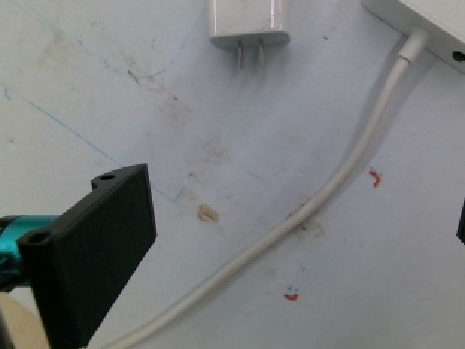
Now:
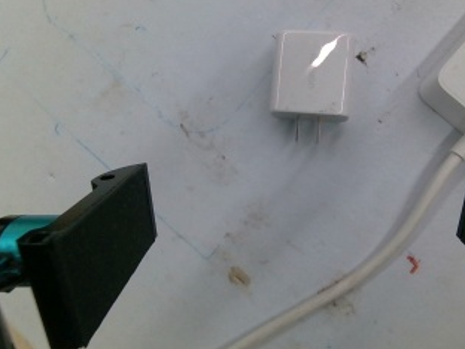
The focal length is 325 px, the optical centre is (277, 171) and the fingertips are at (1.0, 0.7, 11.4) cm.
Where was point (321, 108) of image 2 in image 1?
[258, 27]
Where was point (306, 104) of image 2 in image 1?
[242, 25]
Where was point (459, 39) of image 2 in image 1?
out of view
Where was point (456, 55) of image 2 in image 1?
out of view
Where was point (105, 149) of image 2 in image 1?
[58, 108]
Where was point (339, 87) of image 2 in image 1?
out of view
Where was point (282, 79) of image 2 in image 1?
[215, 3]
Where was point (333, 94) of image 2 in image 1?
[267, 10]
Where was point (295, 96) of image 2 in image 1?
[231, 18]
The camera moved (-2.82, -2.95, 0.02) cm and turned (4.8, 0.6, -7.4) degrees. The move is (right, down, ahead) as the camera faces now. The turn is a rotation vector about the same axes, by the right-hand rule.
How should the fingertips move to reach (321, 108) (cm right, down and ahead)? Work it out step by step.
Same point in image 1: (258, 27)
Lens distortion: small
Corrected for the turn = (258, 27) rotated by (-4.8, -0.6, 7.4) degrees = (272, 57)
Disparity in y = 57 - 108 = -51 px
Pixels from centre = 57 - 171 = -114 px
Depth = (focal length * move down - pixels from centre * move ahead) / disparity = (325 * (-2.95) - (-114) * 0.02) / (-51) = (-958.75 - (-2.28)) / (-51) = -956.47 / (-51) = 18.8 cm
Right of the camera = (x - centre x) * depth / focal length = (321 - 277) * 18.8 / 325 = 2.5 cm
Down from the camera = (y - centre y) * depth / focal length = (108 - 171) * 18.8 / 325 = -3.6 cm
Offset = (right, down, depth) - fingertips = (2.5, -3.6, 18.8) - (1.0, 0.7, 11.4) = (1.5, -4.3, 7.4) cm
Would the fingertips close on that exact spot? no
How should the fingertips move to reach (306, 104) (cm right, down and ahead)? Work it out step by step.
Same point in image 1: (242, 25)
Lens distortion: small
Corrected for the turn = (242, 25) rotated by (-4.8, -0.6, 7.4) degrees = (257, 53)
Disparity in y = 53 - 104 = -51 px
Pixels from centre = 53 - 171 = -118 px
Depth = (focal length * move down - pixels from centre * move ahead) / disparity = (325 * (-2.95) - (-118) * 0.02) / (-51) = (-958.75 - (-2.36)) / (-51) = -956.39 / (-51) = 18.8 cm
Right of the camera = (x - centre x) * depth / focal length = (306 - 277) * 18.8 / 325 = 1.7 cm
Down from the camera = (y - centre y) * depth / focal length = (104 - 171) * 18.8 / 325 = -3.9 cm
Offset = (right, down, depth) - fingertips = (1.7, -3.9, 18.8) - (1.0, 0.7, 11.4) = (0.7, -4.6, 7.4) cm
Would the fingertips close on that exact spot? no
